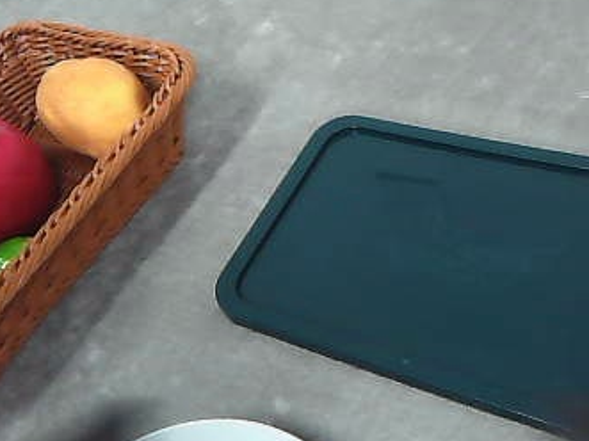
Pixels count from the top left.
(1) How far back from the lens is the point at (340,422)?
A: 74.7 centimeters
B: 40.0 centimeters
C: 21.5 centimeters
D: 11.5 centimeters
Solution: B: 40.0 centimeters
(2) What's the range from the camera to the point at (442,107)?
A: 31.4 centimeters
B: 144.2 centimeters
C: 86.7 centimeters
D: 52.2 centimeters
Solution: D: 52.2 centimeters
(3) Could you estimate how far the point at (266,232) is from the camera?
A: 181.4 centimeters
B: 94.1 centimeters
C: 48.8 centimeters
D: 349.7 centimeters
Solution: C: 48.8 centimeters
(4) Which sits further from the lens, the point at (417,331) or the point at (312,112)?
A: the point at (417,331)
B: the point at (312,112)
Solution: B: the point at (312,112)
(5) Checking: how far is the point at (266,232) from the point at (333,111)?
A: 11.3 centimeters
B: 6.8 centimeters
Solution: A: 11.3 centimeters
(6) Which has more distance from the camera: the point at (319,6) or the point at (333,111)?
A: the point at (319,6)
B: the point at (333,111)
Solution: A: the point at (319,6)
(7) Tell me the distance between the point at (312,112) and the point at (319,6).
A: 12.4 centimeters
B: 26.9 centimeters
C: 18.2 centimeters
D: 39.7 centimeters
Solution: A: 12.4 centimeters
